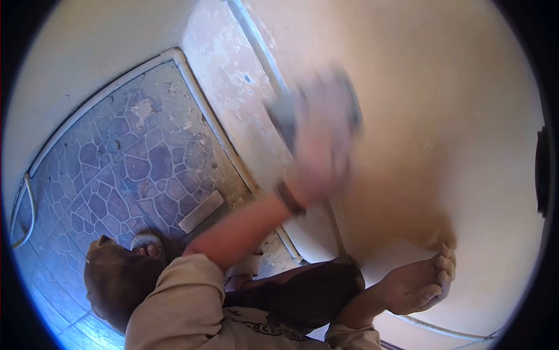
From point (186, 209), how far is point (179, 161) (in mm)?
130

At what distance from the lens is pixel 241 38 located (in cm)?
21.0

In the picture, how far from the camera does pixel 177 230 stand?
42.5 cm

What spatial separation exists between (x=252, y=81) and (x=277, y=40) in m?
0.09

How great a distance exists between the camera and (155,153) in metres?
0.38

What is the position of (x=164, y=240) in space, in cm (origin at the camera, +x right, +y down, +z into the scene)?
(-31.4, 19.3, 40.5)

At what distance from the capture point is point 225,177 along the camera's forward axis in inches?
19.54

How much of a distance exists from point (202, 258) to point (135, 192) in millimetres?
294

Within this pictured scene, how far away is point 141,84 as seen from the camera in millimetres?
319

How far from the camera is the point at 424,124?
114 mm

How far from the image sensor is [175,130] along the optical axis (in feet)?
1.30

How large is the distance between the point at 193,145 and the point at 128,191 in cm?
21.9

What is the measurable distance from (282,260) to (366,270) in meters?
0.40

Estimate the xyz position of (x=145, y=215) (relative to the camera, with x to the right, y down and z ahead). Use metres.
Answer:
(-0.346, 0.114, 0.371)

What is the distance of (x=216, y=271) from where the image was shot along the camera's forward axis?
228mm

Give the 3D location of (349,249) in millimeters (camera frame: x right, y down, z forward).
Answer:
(158, 166, 336)

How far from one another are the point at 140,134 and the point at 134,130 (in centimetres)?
2.0

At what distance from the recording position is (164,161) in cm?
39.3
